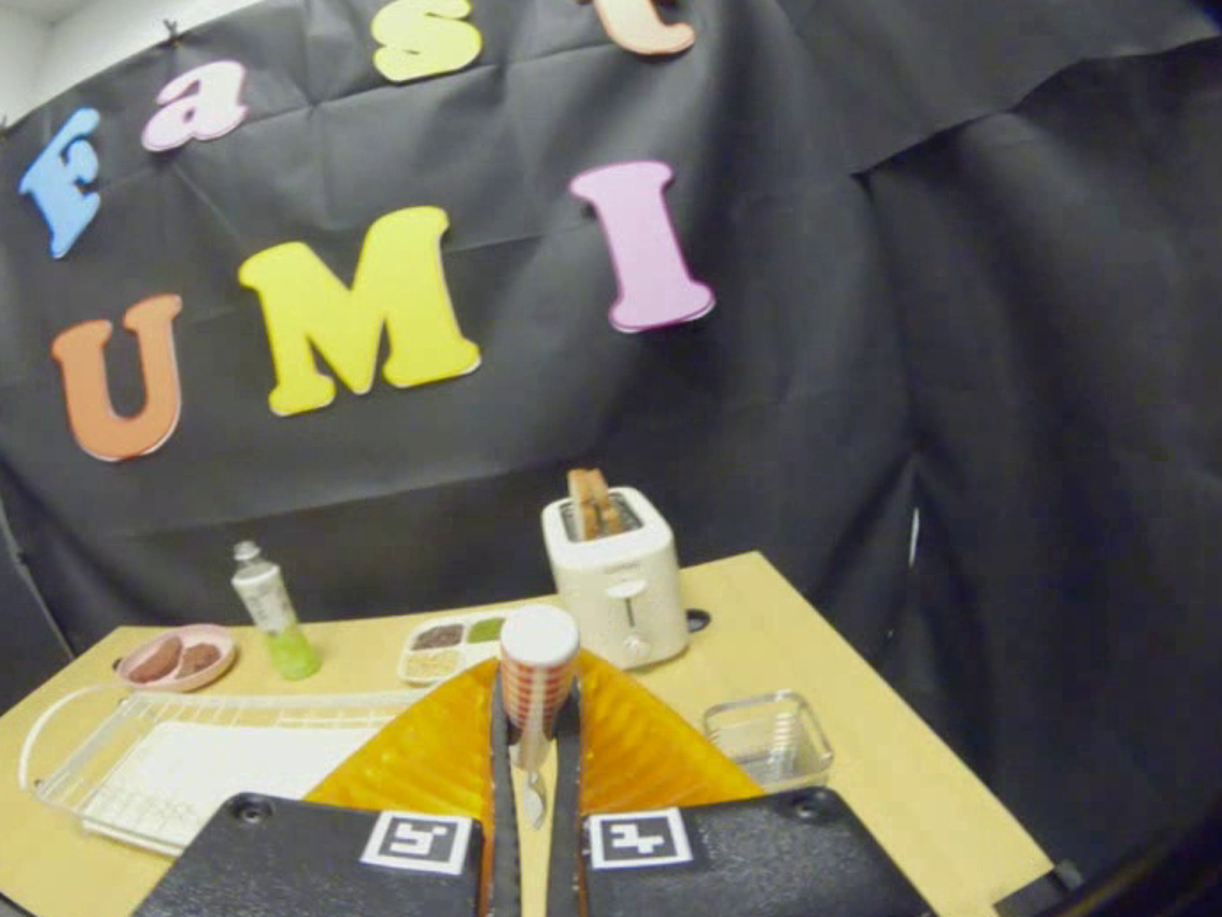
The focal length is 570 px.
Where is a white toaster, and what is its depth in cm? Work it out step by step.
Pixel: (621, 566)
Endpoints: (558, 593), (675, 564)
Span in the image = √((675 − 558)² + (593 − 564)²) = 121 px
Real span ≈ 11.9 cm
Depth = focal length × real span ÷ span in the image = 570 × 11.9 ÷ 121 = 56.1 cm
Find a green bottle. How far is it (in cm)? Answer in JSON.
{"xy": [259, 584], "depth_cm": 59.4}
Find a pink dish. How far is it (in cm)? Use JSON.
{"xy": [204, 634], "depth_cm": 73.7}
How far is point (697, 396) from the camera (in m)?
0.848
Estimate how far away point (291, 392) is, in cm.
82.3
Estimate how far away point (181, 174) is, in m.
0.740
